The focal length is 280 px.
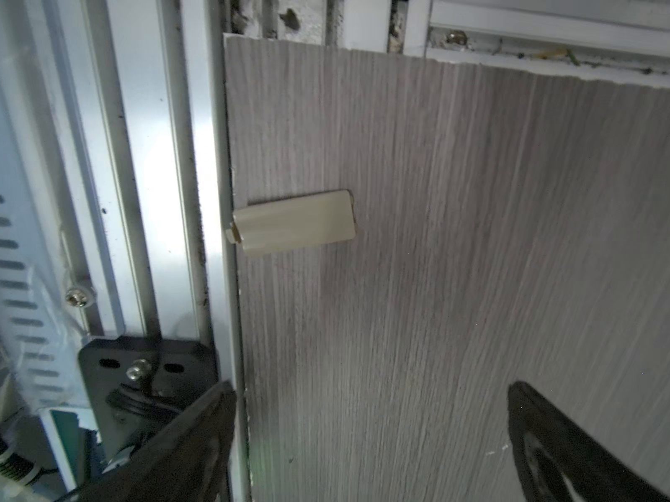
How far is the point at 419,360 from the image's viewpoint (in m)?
0.169

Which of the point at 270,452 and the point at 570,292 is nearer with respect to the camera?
the point at 570,292

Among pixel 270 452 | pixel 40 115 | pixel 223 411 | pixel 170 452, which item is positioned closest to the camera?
pixel 170 452

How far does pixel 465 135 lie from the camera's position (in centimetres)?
12.3

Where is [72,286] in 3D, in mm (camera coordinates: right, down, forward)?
(-134, 17, 165)

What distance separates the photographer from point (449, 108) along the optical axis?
0.120 m

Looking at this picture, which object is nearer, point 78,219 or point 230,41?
point 230,41

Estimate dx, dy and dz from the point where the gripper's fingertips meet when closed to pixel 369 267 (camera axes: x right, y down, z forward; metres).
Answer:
(0.009, -0.039, 0.056)

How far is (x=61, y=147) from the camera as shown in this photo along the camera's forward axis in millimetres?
145

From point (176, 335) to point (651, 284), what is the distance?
0.271m

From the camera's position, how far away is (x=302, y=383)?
0.602ft

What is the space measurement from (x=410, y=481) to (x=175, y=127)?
0.256 meters

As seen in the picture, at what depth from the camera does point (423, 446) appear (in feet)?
0.635

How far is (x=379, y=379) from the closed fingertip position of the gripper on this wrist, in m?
0.088

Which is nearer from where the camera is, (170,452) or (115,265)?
(170,452)

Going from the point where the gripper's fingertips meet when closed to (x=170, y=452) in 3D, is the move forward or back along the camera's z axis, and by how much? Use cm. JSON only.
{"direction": "back", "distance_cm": 2.7}

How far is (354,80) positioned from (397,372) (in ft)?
0.504

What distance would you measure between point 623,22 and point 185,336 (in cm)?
27.1

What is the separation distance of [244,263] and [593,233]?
185mm

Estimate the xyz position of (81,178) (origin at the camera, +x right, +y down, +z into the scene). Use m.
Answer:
(-0.118, -0.033, 0.147)

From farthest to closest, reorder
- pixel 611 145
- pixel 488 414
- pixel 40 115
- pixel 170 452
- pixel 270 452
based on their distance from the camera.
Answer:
pixel 270 452 > pixel 488 414 > pixel 40 115 > pixel 611 145 > pixel 170 452

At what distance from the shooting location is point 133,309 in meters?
0.173

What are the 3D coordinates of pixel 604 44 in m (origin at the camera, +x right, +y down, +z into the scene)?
(0.129, -0.093, 0.116)

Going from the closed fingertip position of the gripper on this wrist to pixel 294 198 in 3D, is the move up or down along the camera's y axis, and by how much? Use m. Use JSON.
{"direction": "up", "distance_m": 0.072}

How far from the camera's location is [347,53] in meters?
0.118

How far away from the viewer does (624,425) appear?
6.79 inches

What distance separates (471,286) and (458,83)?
9.6cm
